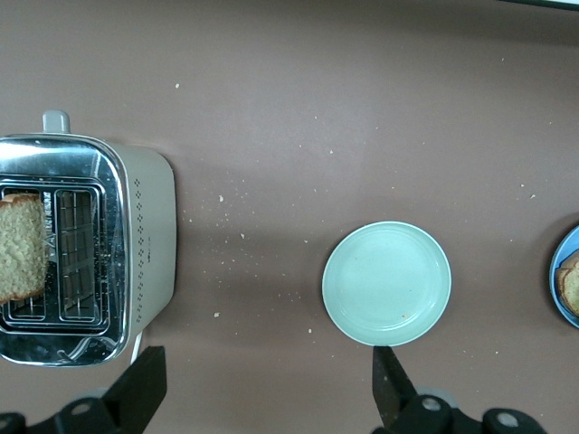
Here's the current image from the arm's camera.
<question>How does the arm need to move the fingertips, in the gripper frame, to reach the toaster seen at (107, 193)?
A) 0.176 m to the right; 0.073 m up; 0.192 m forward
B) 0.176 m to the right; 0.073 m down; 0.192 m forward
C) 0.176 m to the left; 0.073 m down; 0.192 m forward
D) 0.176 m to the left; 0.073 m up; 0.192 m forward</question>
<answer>D) 0.176 m to the left; 0.073 m up; 0.192 m forward</answer>
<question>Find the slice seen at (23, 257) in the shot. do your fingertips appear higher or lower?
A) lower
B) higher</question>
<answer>A) lower</answer>
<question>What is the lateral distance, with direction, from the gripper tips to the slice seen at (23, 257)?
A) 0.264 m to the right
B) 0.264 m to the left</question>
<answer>B) 0.264 m to the left</answer>
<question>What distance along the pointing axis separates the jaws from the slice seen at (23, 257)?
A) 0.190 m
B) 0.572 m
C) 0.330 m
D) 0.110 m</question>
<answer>A) 0.190 m</answer>
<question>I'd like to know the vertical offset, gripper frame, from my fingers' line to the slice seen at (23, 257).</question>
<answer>0.009 m up</answer>
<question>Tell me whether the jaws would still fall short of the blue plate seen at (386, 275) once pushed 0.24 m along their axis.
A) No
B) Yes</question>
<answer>B) Yes</answer>
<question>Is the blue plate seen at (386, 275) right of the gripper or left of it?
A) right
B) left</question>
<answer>A) right</answer>
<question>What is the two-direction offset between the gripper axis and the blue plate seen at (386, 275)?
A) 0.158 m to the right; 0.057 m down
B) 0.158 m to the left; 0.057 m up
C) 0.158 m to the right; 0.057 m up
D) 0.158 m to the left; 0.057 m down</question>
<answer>A) 0.158 m to the right; 0.057 m down</answer>
